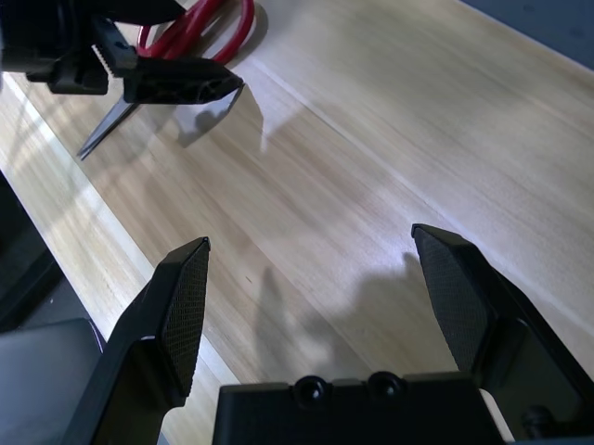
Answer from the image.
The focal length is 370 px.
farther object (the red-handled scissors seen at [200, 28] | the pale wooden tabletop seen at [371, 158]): the red-handled scissors
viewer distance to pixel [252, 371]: 206mm
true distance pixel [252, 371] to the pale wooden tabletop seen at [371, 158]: 141mm
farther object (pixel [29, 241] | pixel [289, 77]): pixel [29, 241]
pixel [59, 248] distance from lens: 273mm
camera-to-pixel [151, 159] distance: 262mm
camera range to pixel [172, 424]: 213mm
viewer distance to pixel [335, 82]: 233mm
